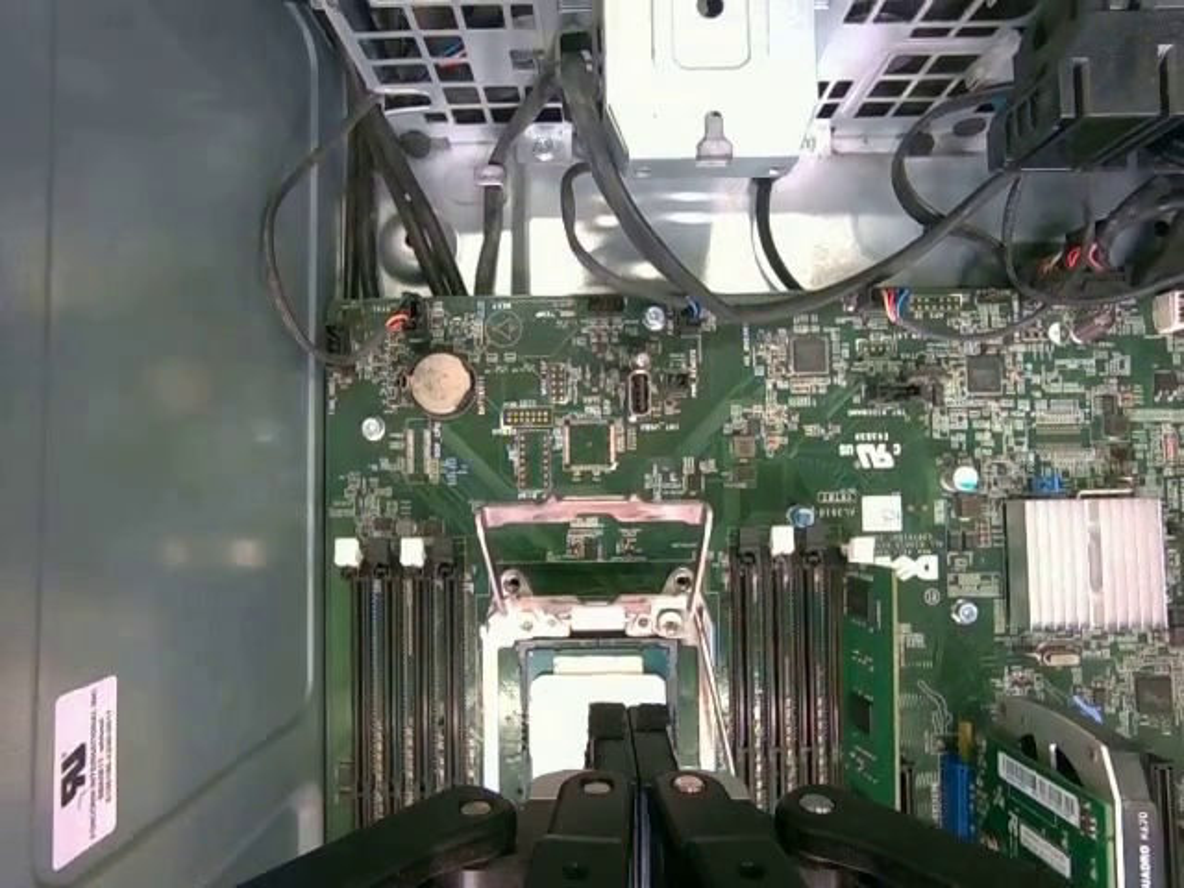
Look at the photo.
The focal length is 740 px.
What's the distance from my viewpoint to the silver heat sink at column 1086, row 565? 23.1 centimetres
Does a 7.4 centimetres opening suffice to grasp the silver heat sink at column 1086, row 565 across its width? yes
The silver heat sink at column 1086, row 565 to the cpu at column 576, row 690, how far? 16.7 centimetres
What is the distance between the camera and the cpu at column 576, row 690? 23.2 centimetres
